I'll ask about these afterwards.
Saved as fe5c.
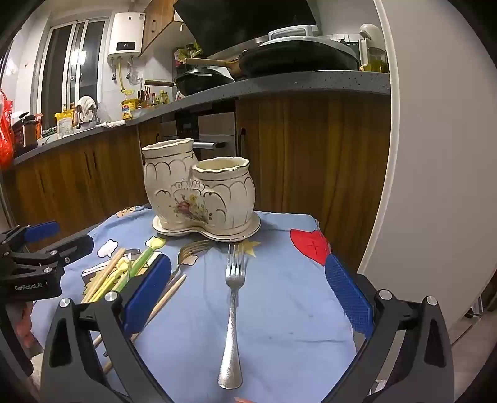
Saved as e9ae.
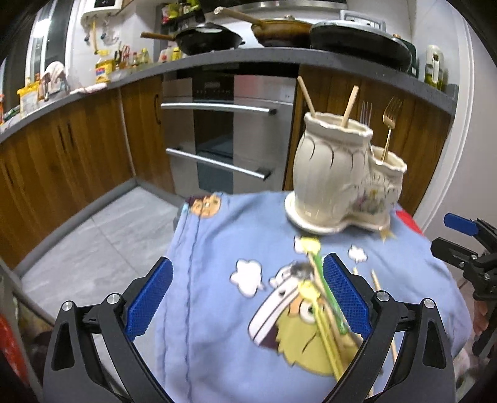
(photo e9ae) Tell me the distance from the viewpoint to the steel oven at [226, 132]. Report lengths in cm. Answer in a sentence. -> The steel oven at [226, 132] lies at roughly 62.9 cm from the camera.
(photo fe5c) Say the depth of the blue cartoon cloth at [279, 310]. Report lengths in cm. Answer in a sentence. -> The distance from the camera to the blue cartoon cloth at [279, 310] is 17.2 cm.
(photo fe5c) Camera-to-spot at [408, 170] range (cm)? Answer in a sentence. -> The camera depth at the spot at [408, 170] is 19.3 cm.
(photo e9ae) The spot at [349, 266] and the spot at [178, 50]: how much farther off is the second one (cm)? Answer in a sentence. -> Behind the spot at [349, 266], at a greater camera distance, sits the spot at [178, 50], by 79.9 cm.
